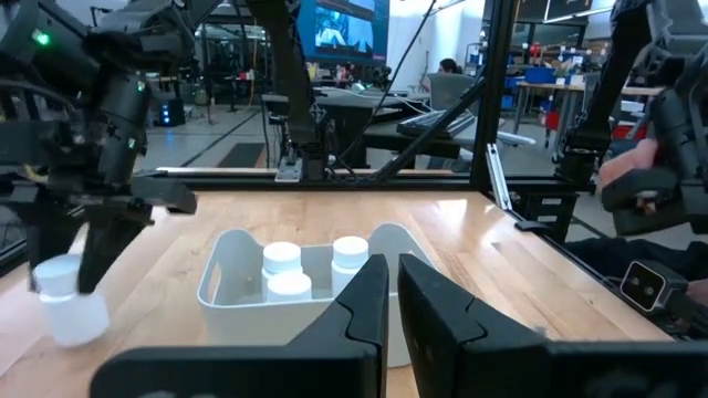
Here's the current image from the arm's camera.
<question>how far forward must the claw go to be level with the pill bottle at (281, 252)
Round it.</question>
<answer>21 cm</answer>
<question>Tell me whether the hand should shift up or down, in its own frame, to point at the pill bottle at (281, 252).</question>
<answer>Down</answer>
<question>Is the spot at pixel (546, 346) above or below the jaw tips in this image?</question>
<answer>Below</answer>
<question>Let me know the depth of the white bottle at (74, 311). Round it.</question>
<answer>30 cm</answer>
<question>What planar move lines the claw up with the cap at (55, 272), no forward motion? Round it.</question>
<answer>Left 26 cm, down 10 cm</answer>
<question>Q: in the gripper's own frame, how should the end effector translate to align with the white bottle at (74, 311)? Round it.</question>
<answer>Left 25 cm, down 13 cm</answer>
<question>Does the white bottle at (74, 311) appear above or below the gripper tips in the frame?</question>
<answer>Below</answer>
